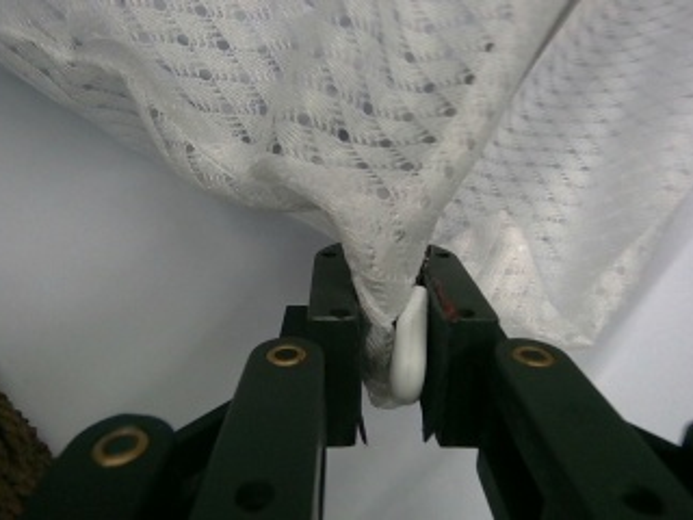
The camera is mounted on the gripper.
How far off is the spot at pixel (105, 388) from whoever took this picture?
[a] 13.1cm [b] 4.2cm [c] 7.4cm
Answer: [a] 13.1cm
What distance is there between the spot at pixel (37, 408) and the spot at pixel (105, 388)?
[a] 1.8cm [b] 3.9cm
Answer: [a] 1.8cm
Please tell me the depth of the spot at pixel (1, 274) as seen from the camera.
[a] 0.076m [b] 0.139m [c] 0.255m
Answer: [b] 0.139m
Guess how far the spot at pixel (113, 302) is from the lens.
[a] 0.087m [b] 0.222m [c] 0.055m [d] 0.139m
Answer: [d] 0.139m
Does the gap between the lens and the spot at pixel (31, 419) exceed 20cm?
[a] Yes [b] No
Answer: [b] No
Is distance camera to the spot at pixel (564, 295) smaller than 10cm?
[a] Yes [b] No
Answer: [b] No
